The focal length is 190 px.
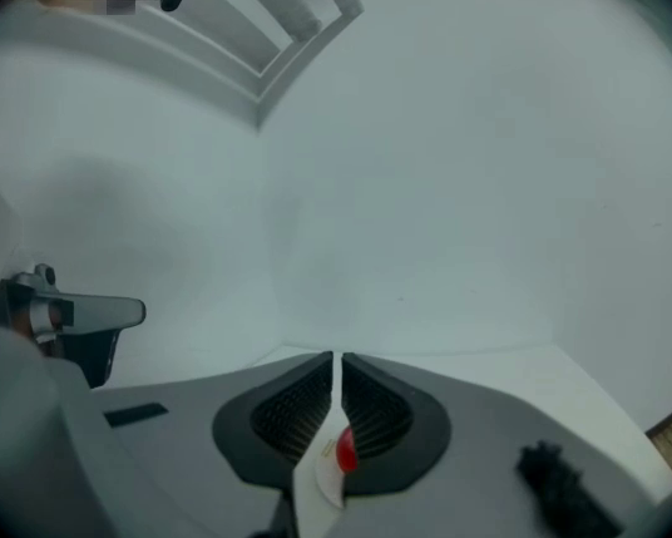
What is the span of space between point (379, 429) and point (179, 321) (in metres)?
0.490

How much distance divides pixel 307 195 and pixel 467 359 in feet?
1.972

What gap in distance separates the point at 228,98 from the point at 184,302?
0.707 m

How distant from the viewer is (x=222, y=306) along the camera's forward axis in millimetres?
480

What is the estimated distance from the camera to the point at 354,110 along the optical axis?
443 millimetres

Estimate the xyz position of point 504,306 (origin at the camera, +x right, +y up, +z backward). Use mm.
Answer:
(378, -90, -341)

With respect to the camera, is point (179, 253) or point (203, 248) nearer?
point (179, 253)

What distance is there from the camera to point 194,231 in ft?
1.381

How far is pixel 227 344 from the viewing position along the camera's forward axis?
1.565 feet

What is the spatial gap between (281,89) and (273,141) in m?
0.246

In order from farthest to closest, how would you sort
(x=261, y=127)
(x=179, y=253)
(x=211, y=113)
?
(x=261, y=127) > (x=211, y=113) > (x=179, y=253)

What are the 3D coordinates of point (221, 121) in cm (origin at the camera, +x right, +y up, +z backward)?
(-38.6, 48.9, -46.9)

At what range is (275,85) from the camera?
0.561 meters

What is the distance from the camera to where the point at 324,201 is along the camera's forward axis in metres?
0.512

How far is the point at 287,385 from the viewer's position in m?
0.070

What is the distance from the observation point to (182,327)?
1.222ft

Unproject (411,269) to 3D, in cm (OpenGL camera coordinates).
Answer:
(17.9, -0.1, -42.9)

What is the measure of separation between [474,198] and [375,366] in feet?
1.434

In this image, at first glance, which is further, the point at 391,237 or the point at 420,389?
the point at 391,237

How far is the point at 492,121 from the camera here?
29.6 centimetres

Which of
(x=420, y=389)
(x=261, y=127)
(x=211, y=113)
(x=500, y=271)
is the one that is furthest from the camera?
(x=261, y=127)

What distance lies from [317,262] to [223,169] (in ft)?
1.374

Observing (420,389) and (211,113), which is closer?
(420,389)
